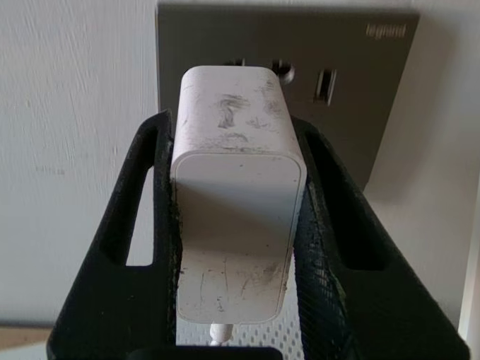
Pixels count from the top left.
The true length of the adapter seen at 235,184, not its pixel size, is 6.9 cm.
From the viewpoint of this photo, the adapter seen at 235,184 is 9.8 cm away.
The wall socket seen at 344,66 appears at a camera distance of 16.3 cm.
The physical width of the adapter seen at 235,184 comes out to 2.7 cm.
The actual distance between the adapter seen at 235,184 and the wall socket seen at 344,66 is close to 8.7 cm.
